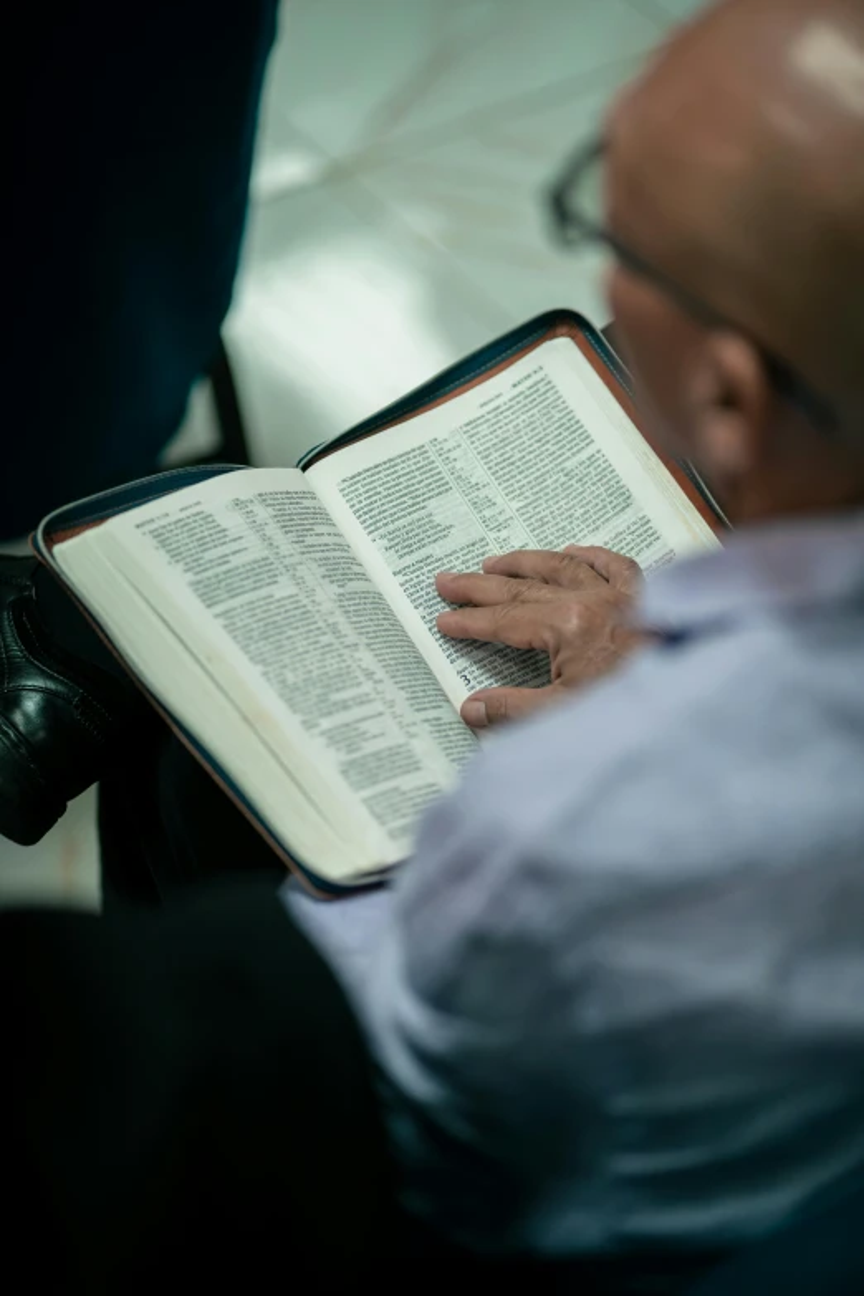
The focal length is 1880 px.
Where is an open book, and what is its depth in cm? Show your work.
Location: (360, 586)
Opposite edges: (171, 715), (623, 408)
Size in the image = sqrt((623 - 171)^2 + (715 - 408)^2) = 546 px
Real size: about 25.4 cm
Distance from the camera = focal length * real size / size in the image = 1880 * 25.4 / 546 = 87.5 cm
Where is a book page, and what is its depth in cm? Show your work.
Location: (504, 497)
Opposite edges: (358, 550), (646, 444)
Size in the image = sqrt((646 - 358)^2 + (550 - 444)^2) = 307 px
Real size: about 15.5 cm
Distance from the camera = focal length * real size / size in the image = 1880 * 15.5 / 307 = 94.9 cm
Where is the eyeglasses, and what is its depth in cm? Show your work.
Location: (590, 227)
Opposite edges: (560, 177), (835, 426)
Size in the image = sqrt((835 - 560)^2 + (426 - 177)^2) = 371 px
Real size: about 13.9 cm
Distance from the camera = focal length * real size / size in the image = 1880 * 13.9 / 371 = 70.4 cm
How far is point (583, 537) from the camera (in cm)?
94.5
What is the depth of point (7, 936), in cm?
68.7
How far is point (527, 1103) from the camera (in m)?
0.65
